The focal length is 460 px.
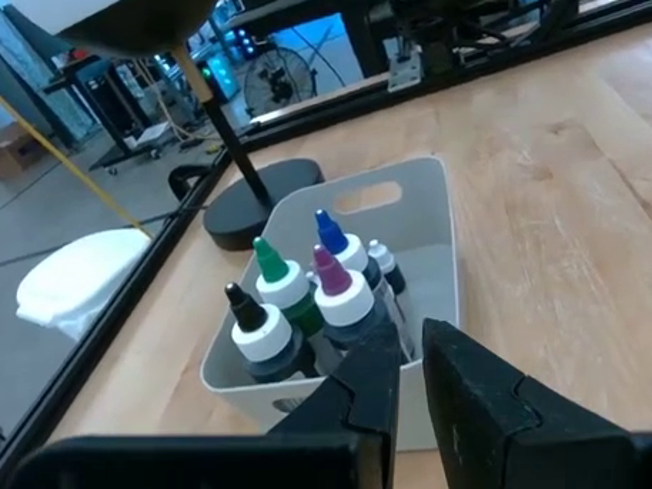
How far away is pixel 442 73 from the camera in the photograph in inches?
26.64

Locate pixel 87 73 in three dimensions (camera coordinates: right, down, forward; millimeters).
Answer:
(-2176, -1571, 4429)

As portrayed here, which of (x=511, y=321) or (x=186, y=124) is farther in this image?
(x=186, y=124)

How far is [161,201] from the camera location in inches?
135.98

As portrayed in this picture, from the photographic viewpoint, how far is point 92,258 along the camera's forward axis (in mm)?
1351

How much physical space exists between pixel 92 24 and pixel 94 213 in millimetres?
3821

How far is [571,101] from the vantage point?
49.7 cm

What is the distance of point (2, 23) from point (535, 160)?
5871 mm

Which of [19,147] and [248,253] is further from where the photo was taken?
[19,147]

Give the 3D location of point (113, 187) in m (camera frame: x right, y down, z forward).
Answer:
(-1.873, -0.503, 4.253)

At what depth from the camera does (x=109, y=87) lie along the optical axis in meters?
4.590

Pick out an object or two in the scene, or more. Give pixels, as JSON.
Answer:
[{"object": "thin slit", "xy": [411, 340]}]

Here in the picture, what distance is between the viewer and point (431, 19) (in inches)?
25.07

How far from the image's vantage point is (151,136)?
15.483 feet

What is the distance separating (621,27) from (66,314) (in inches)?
50.35

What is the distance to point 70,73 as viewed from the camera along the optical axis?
4.310 meters

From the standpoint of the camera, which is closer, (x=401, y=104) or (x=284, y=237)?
(x=284, y=237)

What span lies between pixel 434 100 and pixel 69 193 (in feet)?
15.649
